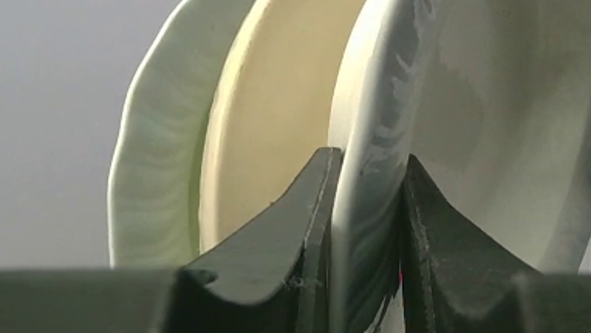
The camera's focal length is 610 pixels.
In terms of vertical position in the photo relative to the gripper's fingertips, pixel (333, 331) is further down.
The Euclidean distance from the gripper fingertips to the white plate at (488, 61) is 8.0 cm.
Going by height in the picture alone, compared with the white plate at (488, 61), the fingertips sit lower.
